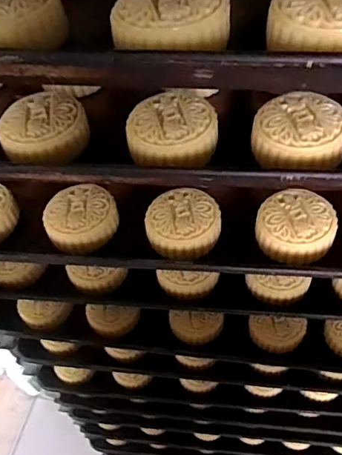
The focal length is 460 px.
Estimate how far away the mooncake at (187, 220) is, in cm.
41.3
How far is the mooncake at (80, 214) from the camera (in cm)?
42.6
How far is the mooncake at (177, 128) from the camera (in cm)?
33.9
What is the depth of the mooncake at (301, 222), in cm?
40.0
